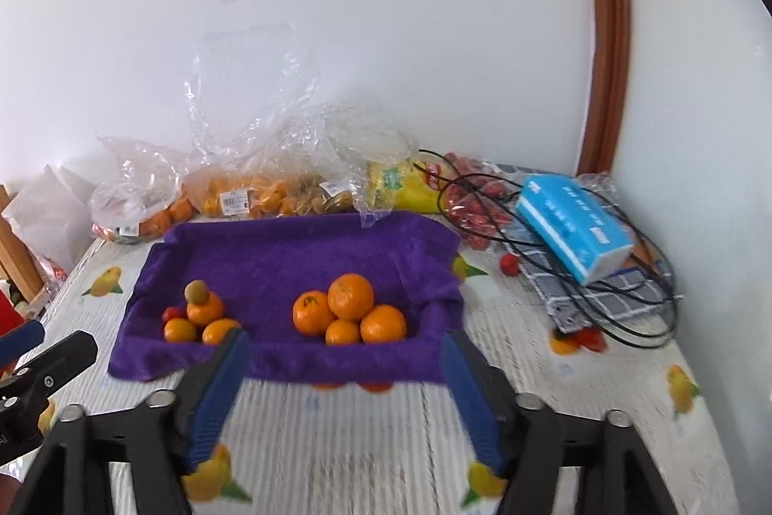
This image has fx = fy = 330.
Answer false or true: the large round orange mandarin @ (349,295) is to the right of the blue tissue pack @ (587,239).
false
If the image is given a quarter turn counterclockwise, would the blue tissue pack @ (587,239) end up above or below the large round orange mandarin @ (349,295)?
above
